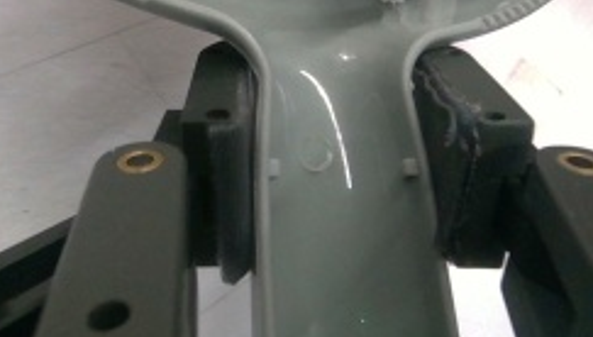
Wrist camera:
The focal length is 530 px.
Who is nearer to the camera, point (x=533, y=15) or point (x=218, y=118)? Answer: point (x=218, y=118)
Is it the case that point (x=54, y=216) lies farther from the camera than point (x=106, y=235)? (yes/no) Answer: yes
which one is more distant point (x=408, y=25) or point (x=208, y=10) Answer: point (x=408, y=25)
